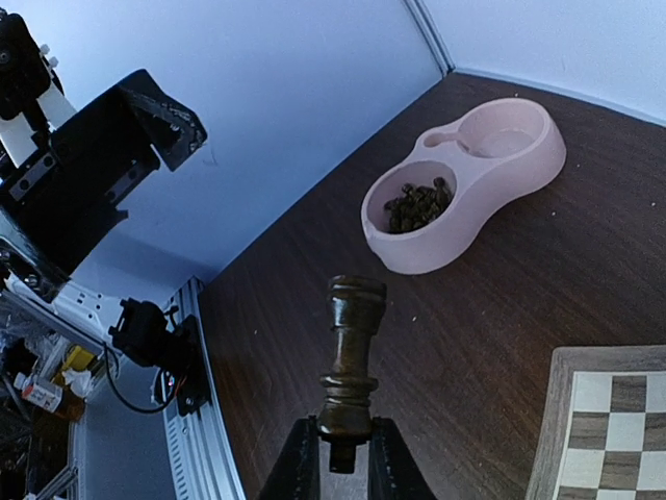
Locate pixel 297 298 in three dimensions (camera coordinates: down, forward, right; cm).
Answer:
(7.3, 50.0, -5.8)

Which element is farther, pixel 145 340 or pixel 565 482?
pixel 145 340

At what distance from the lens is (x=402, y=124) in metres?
0.63

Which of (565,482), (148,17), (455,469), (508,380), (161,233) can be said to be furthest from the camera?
(161,233)

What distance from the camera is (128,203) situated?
0.57m

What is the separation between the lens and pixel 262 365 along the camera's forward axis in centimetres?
45.6

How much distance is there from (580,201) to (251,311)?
48.4 cm

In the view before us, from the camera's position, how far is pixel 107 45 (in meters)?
0.43

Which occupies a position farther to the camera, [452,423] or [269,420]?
[269,420]

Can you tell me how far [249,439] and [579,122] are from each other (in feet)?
2.01

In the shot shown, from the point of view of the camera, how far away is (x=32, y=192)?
5.83 inches

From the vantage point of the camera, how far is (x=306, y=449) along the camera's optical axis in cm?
7.5

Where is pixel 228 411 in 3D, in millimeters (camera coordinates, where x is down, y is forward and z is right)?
(227, 435, -151)

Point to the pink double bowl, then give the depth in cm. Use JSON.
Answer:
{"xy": [500, 177], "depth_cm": 37.5}

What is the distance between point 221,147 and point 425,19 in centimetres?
49.4

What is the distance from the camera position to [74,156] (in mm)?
156

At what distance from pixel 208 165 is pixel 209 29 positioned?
9.76 inches

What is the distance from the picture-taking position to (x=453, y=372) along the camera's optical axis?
0.32 meters
